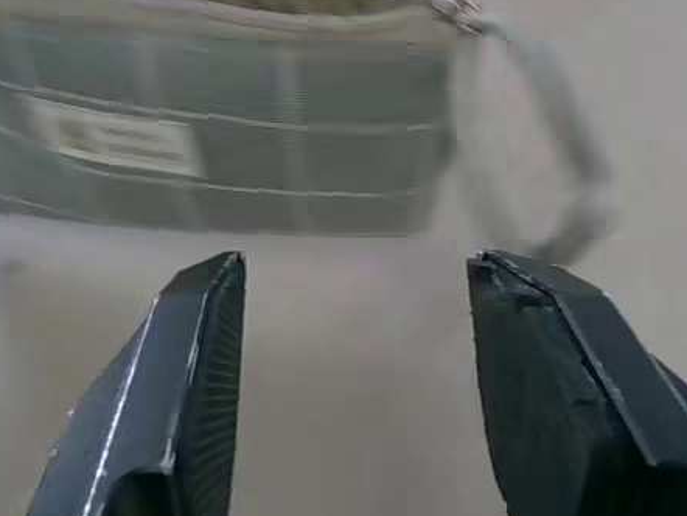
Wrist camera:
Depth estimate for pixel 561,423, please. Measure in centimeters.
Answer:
6.6cm
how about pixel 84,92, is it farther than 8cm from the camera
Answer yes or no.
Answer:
yes
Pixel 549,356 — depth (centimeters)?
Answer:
7.1cm
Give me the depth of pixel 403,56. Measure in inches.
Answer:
6.5in
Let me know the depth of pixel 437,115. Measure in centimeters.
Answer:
18.7cm
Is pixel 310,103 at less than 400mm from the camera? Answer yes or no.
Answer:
yes
